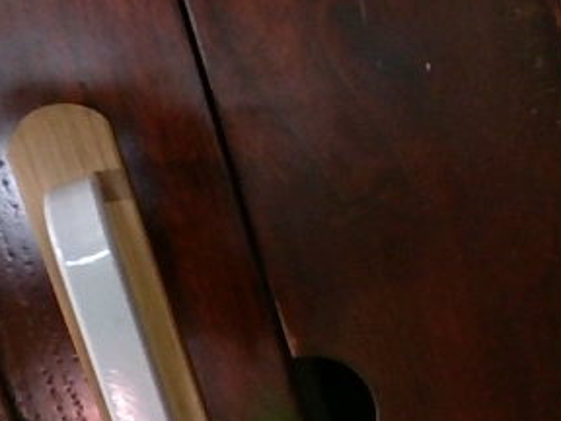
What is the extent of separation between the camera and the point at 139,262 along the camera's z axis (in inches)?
8.04

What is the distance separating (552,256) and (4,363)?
0.532ft

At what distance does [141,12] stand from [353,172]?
0.237ft

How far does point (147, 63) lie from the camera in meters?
0.203

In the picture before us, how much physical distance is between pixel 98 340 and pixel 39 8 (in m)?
0.089

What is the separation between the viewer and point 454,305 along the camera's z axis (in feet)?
0.743

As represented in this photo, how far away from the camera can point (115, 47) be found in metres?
0.202

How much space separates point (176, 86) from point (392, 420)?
0.116m

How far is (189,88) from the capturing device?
20.6cm

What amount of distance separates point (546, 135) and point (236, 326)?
103mm

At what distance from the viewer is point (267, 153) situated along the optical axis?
0.694ft

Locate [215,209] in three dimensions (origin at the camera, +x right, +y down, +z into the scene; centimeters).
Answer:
(-1.9, 0.0, 21.1)

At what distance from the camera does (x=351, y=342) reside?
0.222m

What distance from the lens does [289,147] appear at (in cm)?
21.2

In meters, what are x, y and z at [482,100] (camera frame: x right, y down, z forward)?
(0.055, -0.030, 0.221)

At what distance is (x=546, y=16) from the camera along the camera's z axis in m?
0.222

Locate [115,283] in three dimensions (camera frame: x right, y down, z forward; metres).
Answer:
(-0.039, 0.017, 0.176)

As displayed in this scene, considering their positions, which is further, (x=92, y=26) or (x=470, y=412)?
(x=470, y=412)

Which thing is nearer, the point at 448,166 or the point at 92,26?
the point at 92,26
